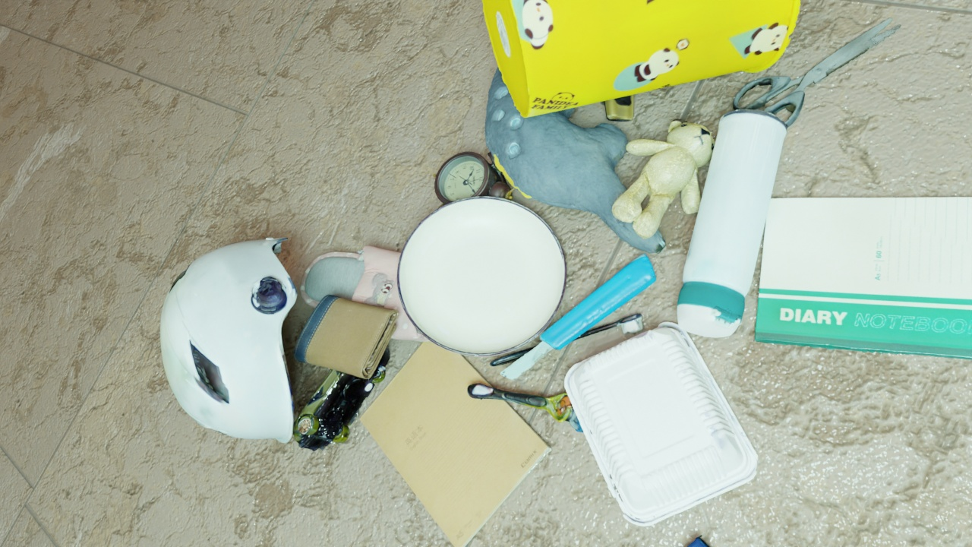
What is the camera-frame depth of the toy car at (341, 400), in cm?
84.7
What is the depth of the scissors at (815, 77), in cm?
72.8
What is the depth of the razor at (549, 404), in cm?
74.6
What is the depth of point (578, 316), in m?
0.738
